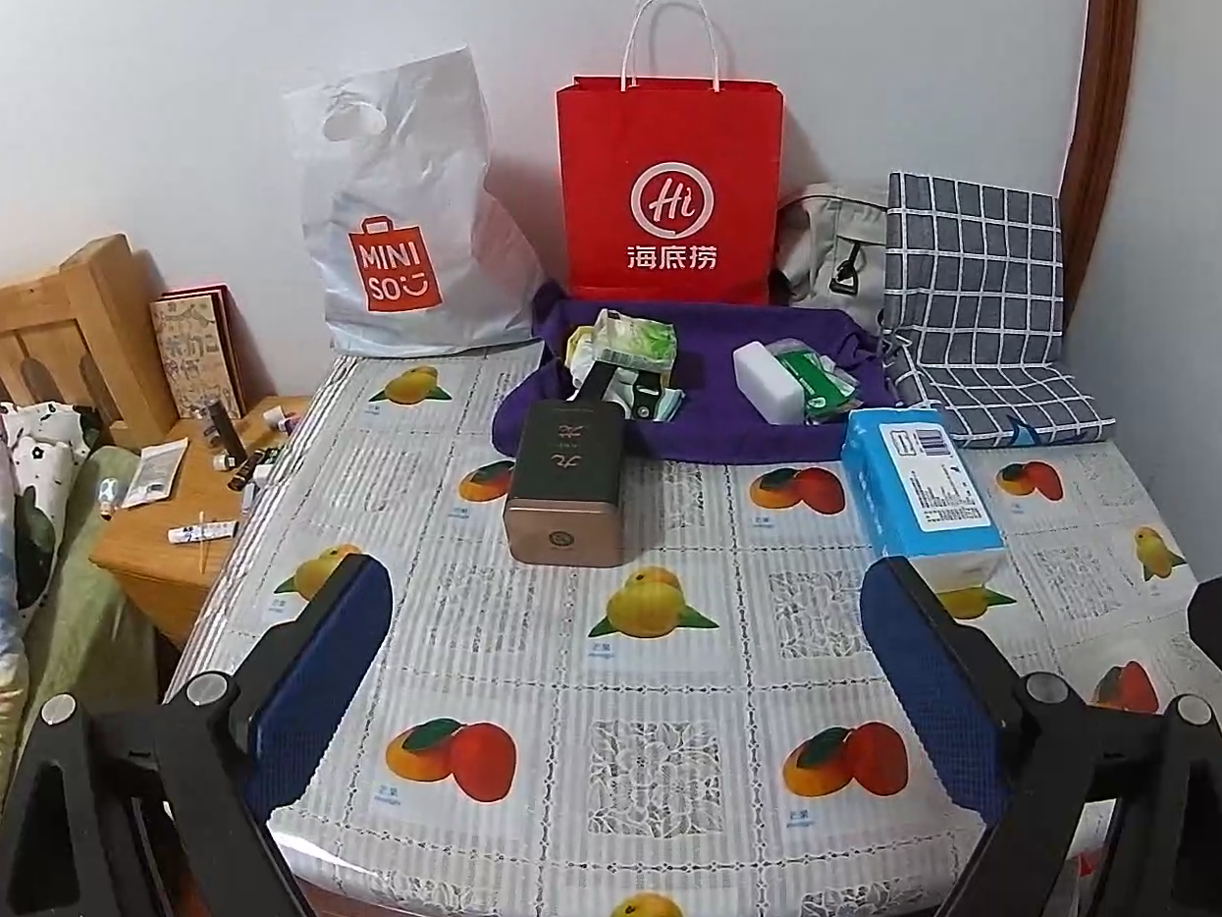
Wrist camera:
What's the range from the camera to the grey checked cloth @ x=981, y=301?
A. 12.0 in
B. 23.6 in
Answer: B
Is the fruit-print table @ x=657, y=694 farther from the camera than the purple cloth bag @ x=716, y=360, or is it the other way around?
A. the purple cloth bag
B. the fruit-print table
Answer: A
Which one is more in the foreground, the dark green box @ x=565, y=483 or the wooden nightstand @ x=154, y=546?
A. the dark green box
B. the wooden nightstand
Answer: A
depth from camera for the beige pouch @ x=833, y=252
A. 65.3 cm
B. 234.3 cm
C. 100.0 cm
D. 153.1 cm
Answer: A
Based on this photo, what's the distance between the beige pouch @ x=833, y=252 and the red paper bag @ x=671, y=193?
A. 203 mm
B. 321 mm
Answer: A
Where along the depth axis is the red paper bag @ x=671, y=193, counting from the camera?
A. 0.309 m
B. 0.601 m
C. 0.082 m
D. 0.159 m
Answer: B
